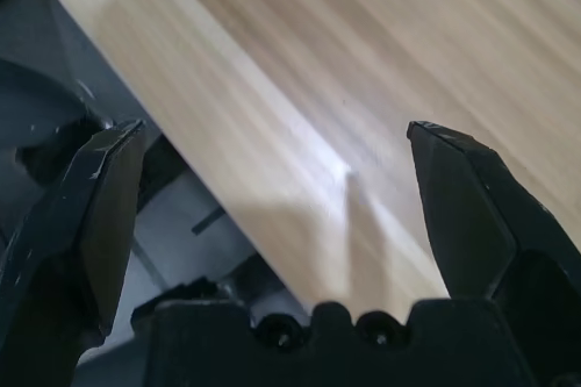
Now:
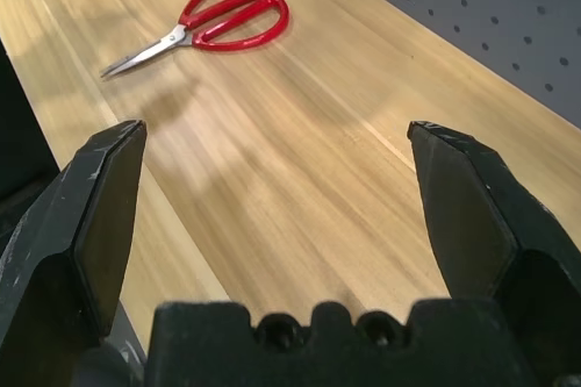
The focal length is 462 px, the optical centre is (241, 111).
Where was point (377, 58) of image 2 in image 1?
out of view
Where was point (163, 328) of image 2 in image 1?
on the gripper
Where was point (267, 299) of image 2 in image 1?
out of view
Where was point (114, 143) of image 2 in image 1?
on the gripper
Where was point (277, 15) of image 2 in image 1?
out of view
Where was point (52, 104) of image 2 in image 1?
out of view
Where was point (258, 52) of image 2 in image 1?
out of view
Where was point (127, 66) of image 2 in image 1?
out of view
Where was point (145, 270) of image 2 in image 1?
out of view
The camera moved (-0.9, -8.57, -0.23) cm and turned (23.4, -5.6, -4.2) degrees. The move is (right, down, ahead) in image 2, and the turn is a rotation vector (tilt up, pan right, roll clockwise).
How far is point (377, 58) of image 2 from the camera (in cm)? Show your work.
Same point in image 1: out of view, so can't triangulate
Estimated depth ≈ 34.8 cm
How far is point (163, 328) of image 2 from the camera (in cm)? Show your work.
Same point in image 1: it moves with the camera, so can't triangulate
Estimated depth ≈ 5.9 cm
